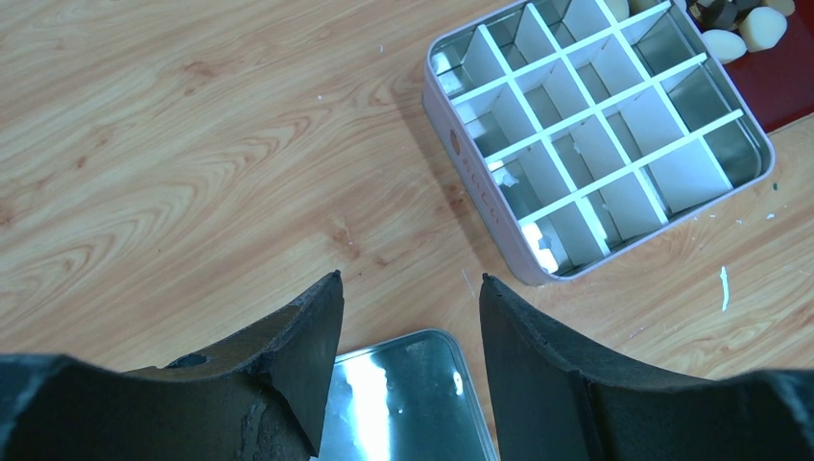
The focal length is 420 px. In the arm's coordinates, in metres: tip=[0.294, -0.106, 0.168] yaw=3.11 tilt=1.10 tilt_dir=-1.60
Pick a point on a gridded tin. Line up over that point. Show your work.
Gridded tin: pixel (480, 187)
Going straight down, the gripper lands at: (410, 303)
Gap right in the image ≈ 0.048 m
Gap up in the image ≈ 0.079 m
Image right, in the arm's axes = (cos(yaw), sin(yaw)) = (cos(3.11), sin(3.11)) = (-1.000, 0.032)
Image up, in the arm's axes = (-sin(yaw), cos(yaw)) = (-0.032, -1.000)
Move = gap right × image right + gap up × image up = 0.048 × (-1.000, 0.032) + 0.079 × (-0.032, -1.000) = (-0.051, -0.077) m
New position = tip + move = (0.294, -0.106) + (-0.051, -0.077) = (0.243, -0.183) m
Length of the move = √((-0.051)² + (-0.077)²) = 0.092 m
Lined up before moving (within 0.02 m)? 0.092 ≥ 0.02, so no
